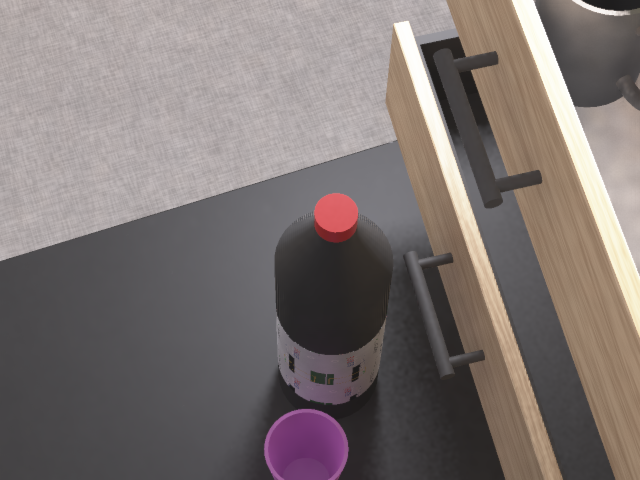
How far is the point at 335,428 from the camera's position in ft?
3.740

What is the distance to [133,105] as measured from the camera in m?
2.368

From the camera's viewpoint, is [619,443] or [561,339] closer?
[619,443]

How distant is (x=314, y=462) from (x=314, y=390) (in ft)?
0.255

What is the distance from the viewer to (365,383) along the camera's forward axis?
1187 millimetres

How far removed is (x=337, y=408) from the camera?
1.211 metres

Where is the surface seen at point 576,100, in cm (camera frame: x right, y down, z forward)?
(15.7, -8.6, 87.2)

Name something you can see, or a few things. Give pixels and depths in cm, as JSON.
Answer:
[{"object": "bottle", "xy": [331, 307], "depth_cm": 102.2}]

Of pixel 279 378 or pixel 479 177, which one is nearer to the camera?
pixel 479 177

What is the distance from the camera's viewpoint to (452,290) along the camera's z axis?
1.095 meters

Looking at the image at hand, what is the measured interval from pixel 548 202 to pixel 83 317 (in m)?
0.602

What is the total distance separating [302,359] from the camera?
44.19 inches

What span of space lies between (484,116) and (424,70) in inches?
5.23

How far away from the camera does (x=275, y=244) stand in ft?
4.296

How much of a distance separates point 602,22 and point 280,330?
422 millimetres

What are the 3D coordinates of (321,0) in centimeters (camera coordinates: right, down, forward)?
(0.3, -41.6, 246.5)

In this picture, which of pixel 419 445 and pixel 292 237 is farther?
pixel 419 445

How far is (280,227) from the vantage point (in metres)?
1.317
